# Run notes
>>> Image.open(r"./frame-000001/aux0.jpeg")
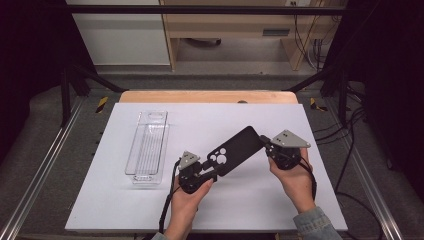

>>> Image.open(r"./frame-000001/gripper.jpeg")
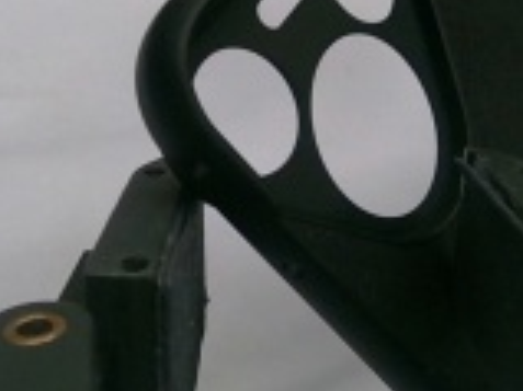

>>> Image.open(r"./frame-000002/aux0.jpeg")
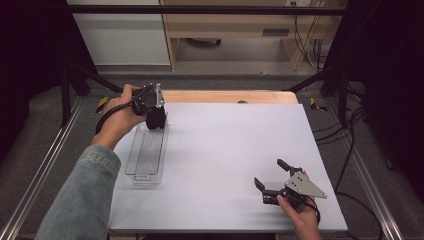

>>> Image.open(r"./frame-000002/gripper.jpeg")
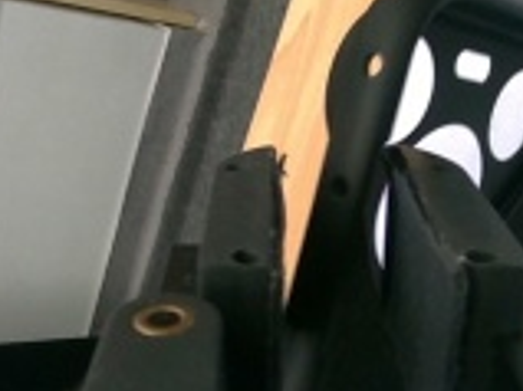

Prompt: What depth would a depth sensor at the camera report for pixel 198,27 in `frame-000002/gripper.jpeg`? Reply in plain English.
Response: I'd estimate 1468 millimeters.

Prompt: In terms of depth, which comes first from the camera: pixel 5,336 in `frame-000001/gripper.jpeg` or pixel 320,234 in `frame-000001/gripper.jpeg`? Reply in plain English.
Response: I'd say pixel 5,336 in `frame-000001/gripper.jpeg`.

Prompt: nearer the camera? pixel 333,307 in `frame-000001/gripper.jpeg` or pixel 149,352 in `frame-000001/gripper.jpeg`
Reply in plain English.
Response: Pixel 149,352 in `frame-000001/gripper.jpeg` is closest.

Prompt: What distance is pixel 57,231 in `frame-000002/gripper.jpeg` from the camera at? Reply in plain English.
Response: Maybe 1463 millimeters.

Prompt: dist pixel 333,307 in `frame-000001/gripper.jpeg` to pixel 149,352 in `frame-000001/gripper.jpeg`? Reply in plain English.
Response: Around 33 millimeters.

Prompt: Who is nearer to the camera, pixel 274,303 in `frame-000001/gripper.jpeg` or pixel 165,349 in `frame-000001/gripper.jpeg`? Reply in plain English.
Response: Pixel 165,349 in `frame-000001/gripper.jpeg` is nearer.

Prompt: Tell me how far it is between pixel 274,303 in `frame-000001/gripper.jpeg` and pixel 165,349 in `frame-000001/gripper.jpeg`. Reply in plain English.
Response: Somewhere around 138 millimeters.

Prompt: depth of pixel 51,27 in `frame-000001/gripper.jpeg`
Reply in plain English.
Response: 252 millimeters, roughly.

